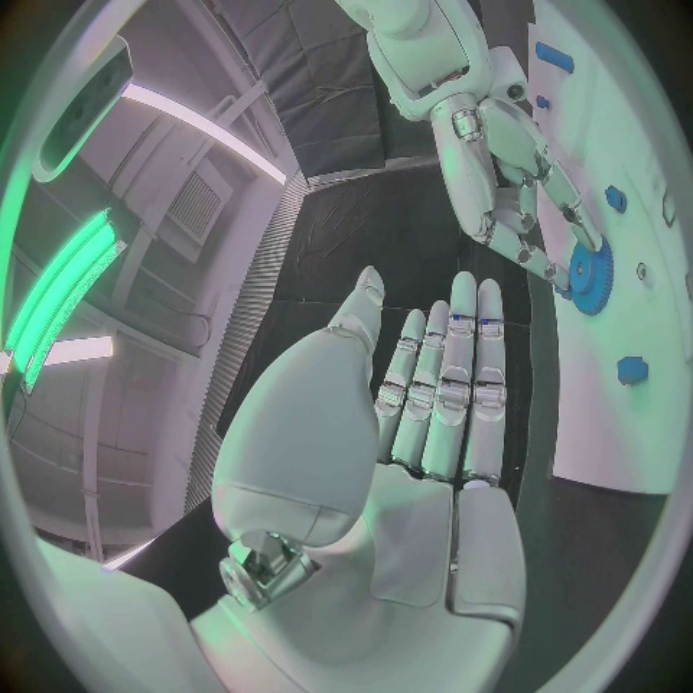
Q1. Could you estimate how far point (210, 387) is from the camera? Answer in a sentence.
A1. I'd say 1.26 m.

Q2. More than 2.1 m between the camera and point (228, 350)?
A2. no

Q3. Give me the range from the camera to point (181, 370). Answer in a sentence.
A3. It's 1.36 m away.

Q4. Distance between point (210, 387) and point (513, 371) please
Answer in a sentence.
A4. I'd say 1.78 m.

